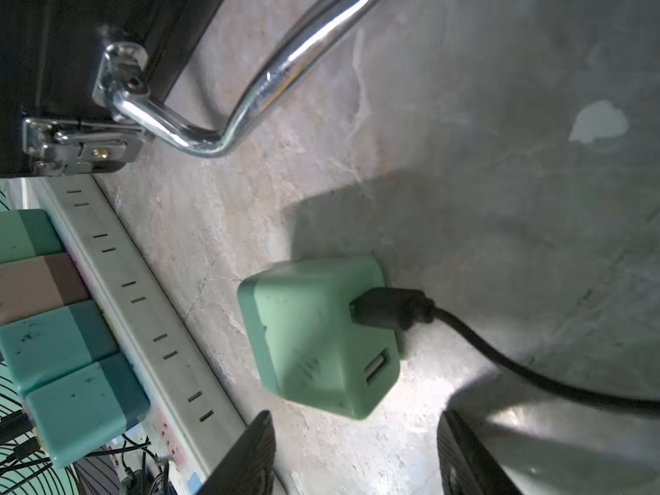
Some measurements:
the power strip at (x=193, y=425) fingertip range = 123 mm
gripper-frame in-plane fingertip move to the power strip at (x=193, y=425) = Left 92 mm, then down 66 mm
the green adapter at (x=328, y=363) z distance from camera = 83 mm
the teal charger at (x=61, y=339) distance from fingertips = 199 mm
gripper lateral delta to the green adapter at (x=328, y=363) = Left 7 mm
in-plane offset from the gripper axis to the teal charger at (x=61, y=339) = Left 180 mm, then down 34 mm
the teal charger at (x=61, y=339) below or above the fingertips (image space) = Above
